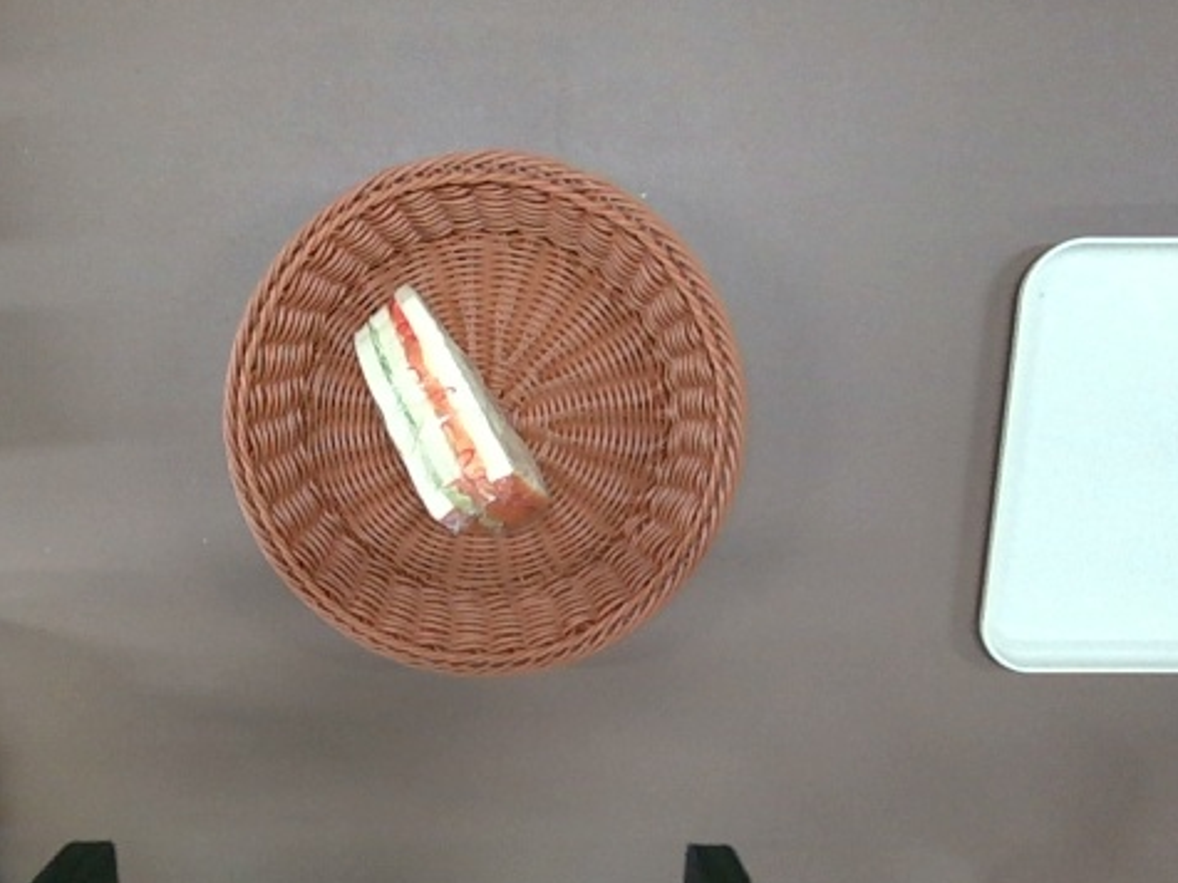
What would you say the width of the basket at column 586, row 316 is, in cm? 29.0 cm
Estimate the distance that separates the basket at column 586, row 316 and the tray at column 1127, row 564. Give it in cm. 37.6 cm
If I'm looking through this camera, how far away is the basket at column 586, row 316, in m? 0.566 m
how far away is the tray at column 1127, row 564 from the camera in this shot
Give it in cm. 60.1 cm
